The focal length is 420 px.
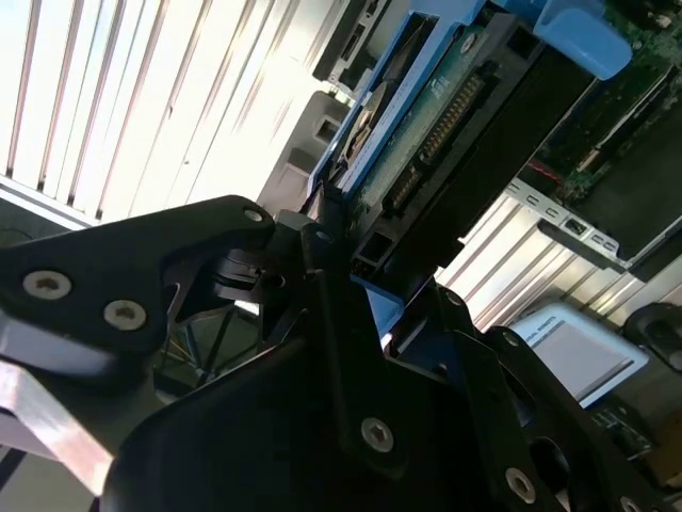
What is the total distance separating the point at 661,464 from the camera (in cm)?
195.7

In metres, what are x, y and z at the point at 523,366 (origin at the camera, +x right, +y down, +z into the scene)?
(0.051, 0.032, 0.117)

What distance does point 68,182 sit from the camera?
0.559m

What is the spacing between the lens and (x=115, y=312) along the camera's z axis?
0.071m

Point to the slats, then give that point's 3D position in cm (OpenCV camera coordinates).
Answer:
(118, 96), at (-26.2, -18.5, 49.7)

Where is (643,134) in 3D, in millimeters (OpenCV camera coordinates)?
(347, -134, 476)

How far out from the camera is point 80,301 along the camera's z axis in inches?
2.74

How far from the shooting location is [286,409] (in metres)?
0.072

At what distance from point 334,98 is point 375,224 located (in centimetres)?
39.9

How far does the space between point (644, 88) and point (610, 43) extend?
0.391 meters

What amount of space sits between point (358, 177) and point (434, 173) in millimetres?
38

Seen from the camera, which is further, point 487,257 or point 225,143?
point 487,257

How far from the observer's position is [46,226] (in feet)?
5.076

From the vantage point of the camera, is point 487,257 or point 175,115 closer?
point 175,115

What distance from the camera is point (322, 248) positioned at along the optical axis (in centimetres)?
11.7

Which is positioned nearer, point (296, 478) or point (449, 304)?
point (296, 478)

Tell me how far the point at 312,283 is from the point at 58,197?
2.002ft

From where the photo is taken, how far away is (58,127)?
0.520 metres
